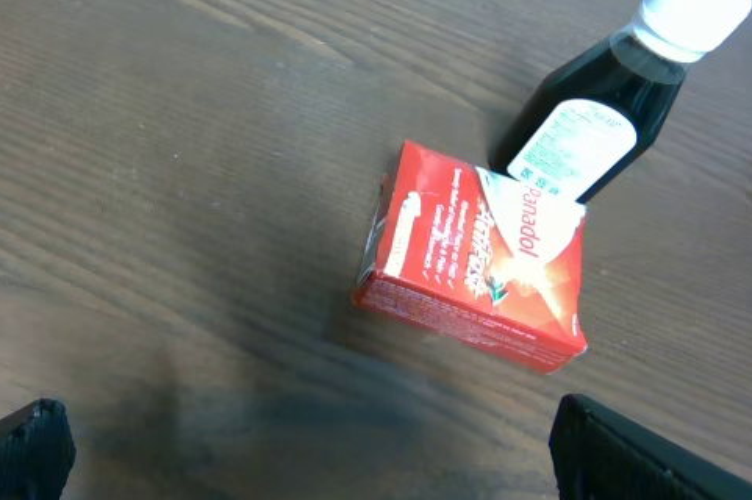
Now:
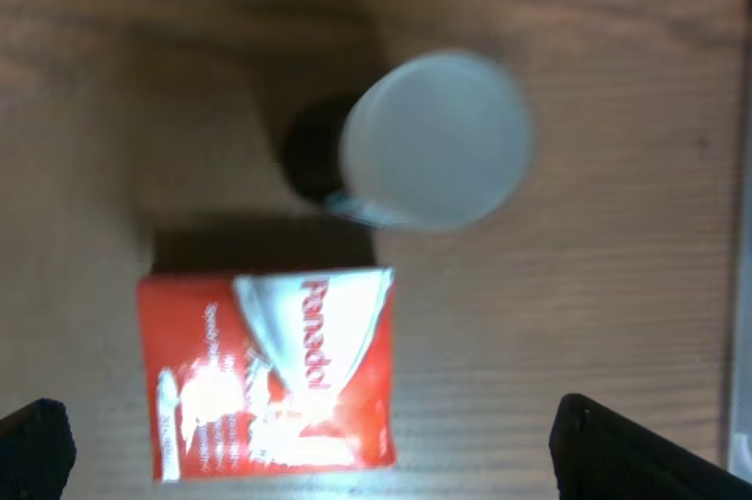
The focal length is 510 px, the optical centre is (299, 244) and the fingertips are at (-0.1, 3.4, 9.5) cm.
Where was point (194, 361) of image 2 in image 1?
[439, 194]
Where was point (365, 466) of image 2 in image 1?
[557, 338]
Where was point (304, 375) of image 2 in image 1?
[518, 240]
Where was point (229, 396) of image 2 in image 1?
[458, 227]
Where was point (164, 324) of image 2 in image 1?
[421, 166]
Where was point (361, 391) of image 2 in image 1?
[562, 272]
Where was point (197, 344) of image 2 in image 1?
[444, 184]
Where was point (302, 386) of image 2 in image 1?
[516, 247]
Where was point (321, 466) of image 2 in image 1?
[518, 324]
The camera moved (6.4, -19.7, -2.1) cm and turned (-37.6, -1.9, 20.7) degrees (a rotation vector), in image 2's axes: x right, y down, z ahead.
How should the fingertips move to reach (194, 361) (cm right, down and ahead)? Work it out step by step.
Same point in image 1: (439, 194)
Lens distortion: small
Without the rotation = (439, 194) rotated by (37.6, 1.9, -20.7) degrees = (402, -313)
Shift in y = -313 - 361 = -674 px
Pixels from centre = -313 - 244 = -557 px
Depth = (focal length * move down - pixels from centre * move ahead) / shift = (510 * (-19.7) - (-557) * (-2.1)) / (-674) = (-10047 - 1169.7) / (-674) = -11216.7 / (-674) = 16.6 cm
Right of the camera = (x - centre x) * depth / focal length = (194 - 299) * 16.6 / 510 = -3.4 cm
Down from the camera = (y - centre y) * depth / focal length = (361 - 244) * 16.6 / 510 = 3.8 cm
From the fingertips = (right, down, depth) - fingertips = (-3.4, 3.8, 16.6) - (-0.1, 3.4, 9.5) = (-3.3, 0.4, 7.1) cm
Would the fingertips close on that exact spot? no
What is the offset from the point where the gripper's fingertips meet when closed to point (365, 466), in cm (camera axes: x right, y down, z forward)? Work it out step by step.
Same point in image 1: (557, 338)
Lens distortion: small
Without the rotation = (557, 338) rotated by (37.6, 1.9, -20.7) degrees = (578, -142)
Shift in y = -142 - 466 = -608 px
Pixels from centre = -142 - 244 = -386 px
Depth = (focal length * move down - pixels from centre * move ahead) / shift = (510 * (-19.7) - (-386) * (-2.1)) / (-608) = (-10047 - 810.6) / (-608) = -10857.6 / (-608) = 17.9 cm
Right of the camera = (x - centre x) * depth / focal length = (365 - 299) * 17.9 / 510 = 2.3 cm
Down from the camera = (y - centre y) * depth / focal length = (466 - 244) * 17.9 / 510 = 7.8 cm
From the fingertips = (right, down, depth) - fingertips = (2.3, 7.8, 17.9) - (-0.1, 3.4, 9.5) = (2.4, 4.4, 8.4) cm
Would the fingertips close on that exact spot? no
